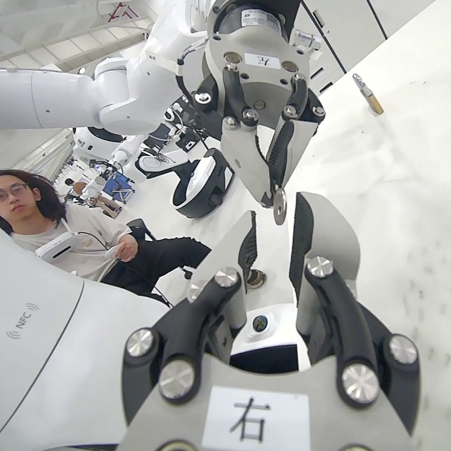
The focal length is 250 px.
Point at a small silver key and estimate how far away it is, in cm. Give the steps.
Position in the image: (280, 208)
Edge pixels: (279, 187), (279, 225)
Size in pixels = 225 - 187 = 38 px
Actual size ≈ 2.0 cm
Distance from the camera = focal length × actual size / size in pixels = 250 × 2.0 / 38 = 13.2 cm
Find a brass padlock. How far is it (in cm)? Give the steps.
Position in the image: (370, 96)
Edge pixels: (355, 73), (380, 114)
Size in pixels = √((380 - 355)² + (114 - 73)²) = 48 px
Actual size ≈ 7.3 cm
Distance from the camera = focal length × actual size / size in pixels = 250 × 7.3 / 48 = 38.0 cm
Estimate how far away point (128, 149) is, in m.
1.689
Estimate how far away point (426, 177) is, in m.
0.246
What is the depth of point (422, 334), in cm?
16.9
